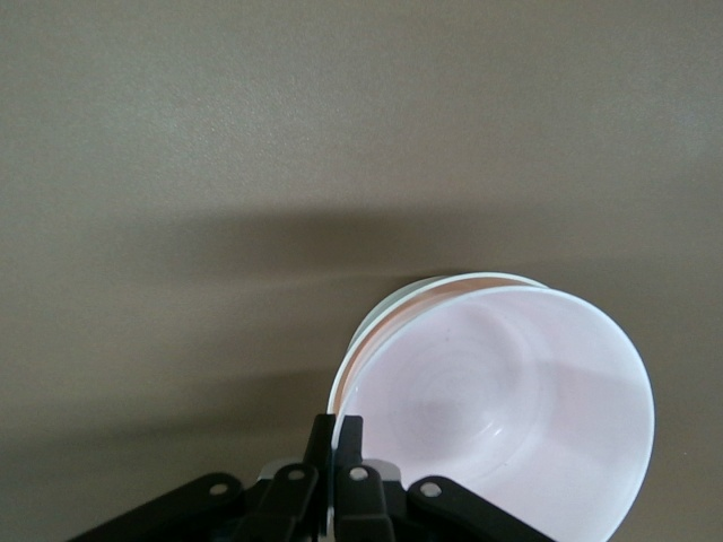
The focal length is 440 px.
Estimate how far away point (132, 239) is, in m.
0.19
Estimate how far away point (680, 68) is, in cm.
20.9
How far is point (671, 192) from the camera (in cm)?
22.3
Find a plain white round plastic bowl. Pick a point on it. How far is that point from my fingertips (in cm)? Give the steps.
Where the fingertips would meet: at (337, 441), depth: about 16.4 cm
Plain white round plastic bowl: at (511, 392), depth: about 21.3 cm
Forward = object depth - fingertip depth = 21.3 - 16.4 = 4.9 cm
Right of the fingertips: about 8.2 cm
Down from the fingertips: about -0.5 cm
Total distance = sqrt(forward^2 + right^2 + down^2) = sqrt(4.9^2 + 8.2^2 + (-0.5)^2) = 9.6 cm
